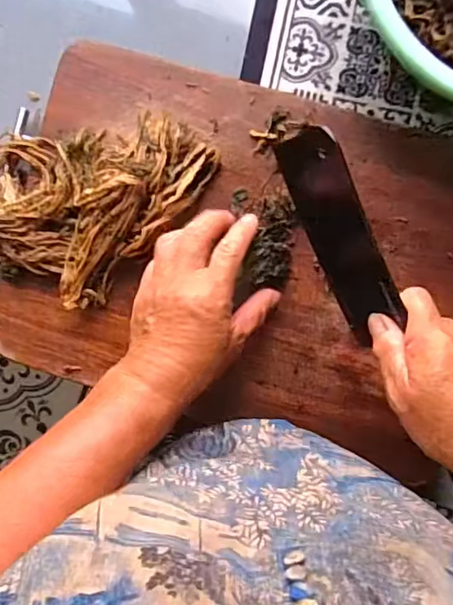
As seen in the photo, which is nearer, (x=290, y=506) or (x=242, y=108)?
(x=290, y=506)

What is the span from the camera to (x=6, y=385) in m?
1.33

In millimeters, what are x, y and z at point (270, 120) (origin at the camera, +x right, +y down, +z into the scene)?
(35, -146, 438)

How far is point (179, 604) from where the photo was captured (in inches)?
8.97

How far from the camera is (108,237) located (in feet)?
1.40

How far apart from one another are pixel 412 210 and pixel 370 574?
0.932 ft

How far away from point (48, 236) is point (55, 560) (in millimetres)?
270

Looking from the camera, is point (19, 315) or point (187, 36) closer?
point (19, 315)

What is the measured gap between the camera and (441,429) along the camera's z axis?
31.5 cm

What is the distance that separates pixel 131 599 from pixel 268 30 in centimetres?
44.0

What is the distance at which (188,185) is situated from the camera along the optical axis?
0.42 meters

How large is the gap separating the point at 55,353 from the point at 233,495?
22.5cm

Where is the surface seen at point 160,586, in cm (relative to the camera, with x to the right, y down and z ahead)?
(-2.9, 12.5, 23.5)

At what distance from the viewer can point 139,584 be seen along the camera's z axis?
9.28 inches

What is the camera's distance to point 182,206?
426 millimetres

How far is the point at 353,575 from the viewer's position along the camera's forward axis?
256 millimetres

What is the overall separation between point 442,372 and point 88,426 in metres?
0.22

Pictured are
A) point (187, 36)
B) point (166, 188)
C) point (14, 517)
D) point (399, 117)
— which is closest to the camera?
point (14, 517)

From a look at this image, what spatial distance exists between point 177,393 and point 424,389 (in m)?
0.15

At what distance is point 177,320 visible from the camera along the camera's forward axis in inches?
14.41

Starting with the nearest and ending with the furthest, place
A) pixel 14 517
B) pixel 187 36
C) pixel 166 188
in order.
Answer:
1. pixel 14 517
2. pixel 166 188
3. pixel 187 36

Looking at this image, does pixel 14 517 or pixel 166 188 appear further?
pixel 166 188

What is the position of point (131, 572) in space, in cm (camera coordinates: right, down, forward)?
(-4.3, 12.3, 24.3)
